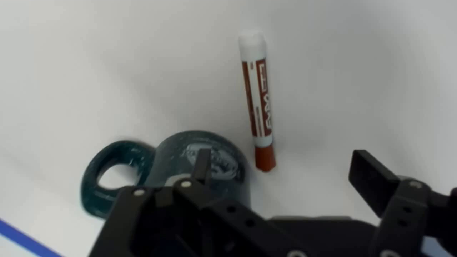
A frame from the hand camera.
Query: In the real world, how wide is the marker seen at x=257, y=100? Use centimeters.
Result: 2 cm.
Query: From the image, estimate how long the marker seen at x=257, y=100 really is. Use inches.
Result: 5 in.
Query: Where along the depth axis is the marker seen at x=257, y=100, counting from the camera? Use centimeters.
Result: 22 cm.
